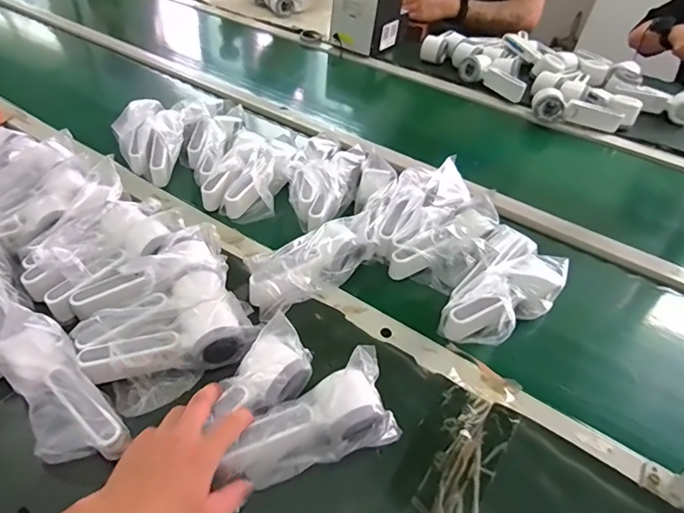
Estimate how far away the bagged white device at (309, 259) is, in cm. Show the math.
Edge pixels: (249, 294), (368, 238)
Real size ≈ 16.7 cm
Size in the image = √((368 - 249)² + (294 - 238)²) = 132 px
Focal length ≈ 480 px
Distance = focal length × real size / size in the image = 480 × 16.7 / 132 = 60.7 cm
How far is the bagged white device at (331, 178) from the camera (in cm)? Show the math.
Edge pixels: (315, 136), (314, 229)
Real size ≈ 14.6 cm
Size in the image = √((315 - 314)² + (229 - 136)²) = 93 px
Distance = focal length × real size / size in the image = 480 × 14.6 / 93 = 75.4 cm
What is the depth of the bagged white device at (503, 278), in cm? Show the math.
Edge pixels: (523, 234), (457, 343)
Real size ≈ 15.9 cm
Size in the image = √((523 - 457)² + (343 - 234)²) = 127 px
Distance = focal length × real size / size in the image = 480 × 15.9 / 127 = 60.1 cm
